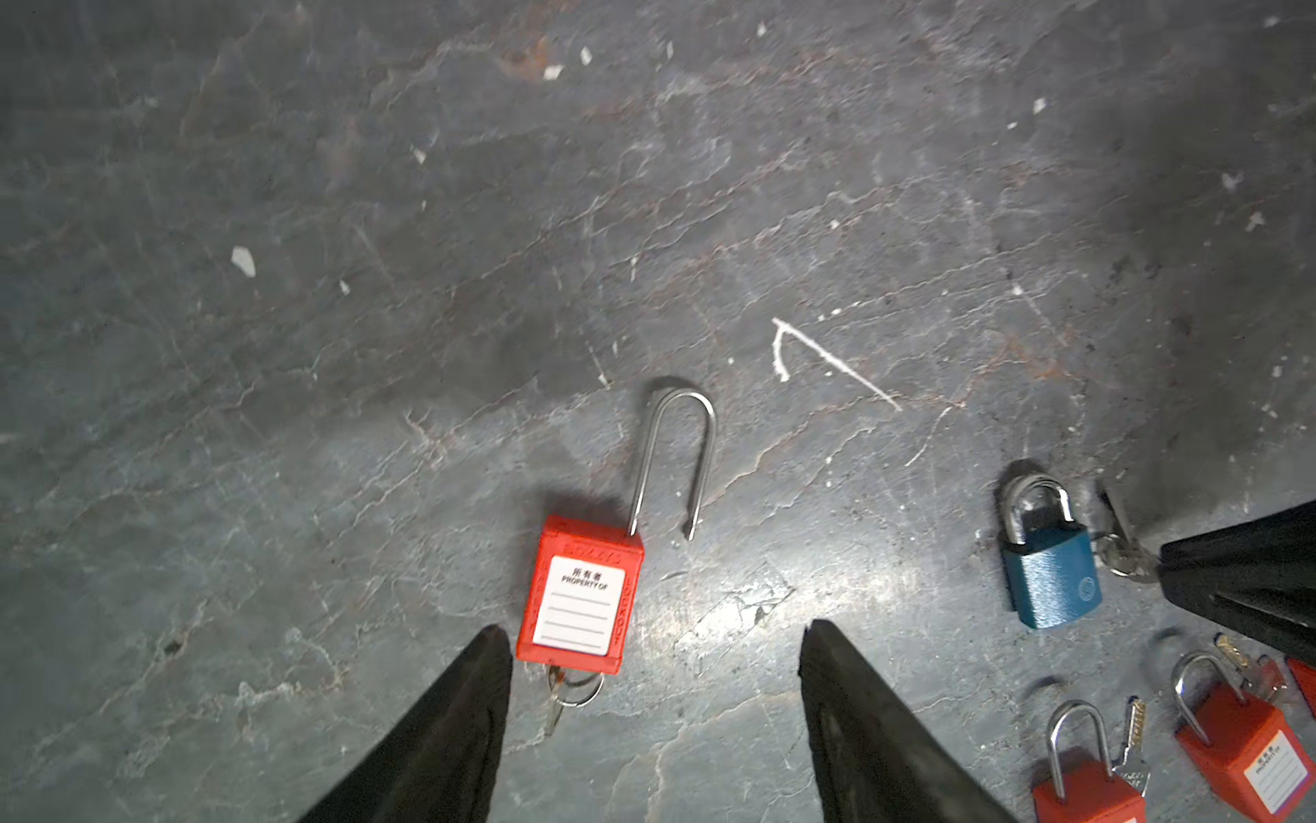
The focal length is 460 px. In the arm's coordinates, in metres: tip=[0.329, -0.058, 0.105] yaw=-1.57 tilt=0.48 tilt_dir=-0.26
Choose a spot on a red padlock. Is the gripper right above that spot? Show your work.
Red padlock: pixel (580, 605)
Where the gripper would land: (623, 533)
Offset right in the picture ≈ -0.016 m
Offset up in the picture ≈ -0.023 m
Picture right, in the arm's axes = (cos(yaw), sin(yaw)) = (cos(-1.57), sin(-1.57)) = (0.001, -1.000)
Picture up, in the arm's axes = (-sin(yaw), cos(yaw)) = (1.000, 0.001)
Move = offset right × picture right + offset up × picture up = -0.016 × (0.001, -1.000) + (-0.023) × (1.000, 0.001) = (-0.023, 0.016) m
New position = tip + move = (0.329, -0.058) + (-0.023, 0.016) = (0.306, -0.042) m
Distance to move = √((-0.023)² + 0.016²) = 0.028 m
Lined up (within 0.02 m)? 0.028 ≥ 0.02, so no
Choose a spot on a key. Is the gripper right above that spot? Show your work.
Key: pixel (566, 695)
Where the gripper would land: (623, 533)
Offset right in the picture ≈ -0.022 m
Offset up in the picture ≈ -0.066 m
Picture right, in the arm's axes = (cos(yaw), sin(yaw)) = (cos(-1.57), sin(-1.57)) = (0.001, -1.000)
Picture up, in the arm's axes = (-sin(yaw), cos(yaw)) = (1.000, 0.001)
Move = offset right × picture right + offset up × picture up = -0.022 × (0.001, -1.000) + (-0.066) × (1.000, 0.001) = (-0.066, 0.022) m
New position = tip + move = (0.329, -0.058) + (-0.066, 0.022) = (0.263, -0.036) m
Distance to move = √((-0.066)² + 0.022²) = 0.070 m
Lined up (within 0.02 m)? 0.070 ≥ 0.02, so no
